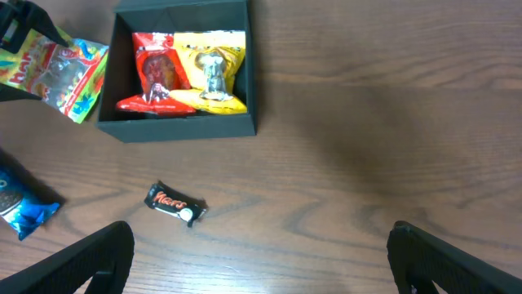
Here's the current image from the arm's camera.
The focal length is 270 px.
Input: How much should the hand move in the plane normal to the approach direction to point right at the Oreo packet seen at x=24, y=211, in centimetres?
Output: 30.9 centimetres to the left, then 15.1 centimetres down.
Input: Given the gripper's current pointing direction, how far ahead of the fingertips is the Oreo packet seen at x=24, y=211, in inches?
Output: 8.0 inches.
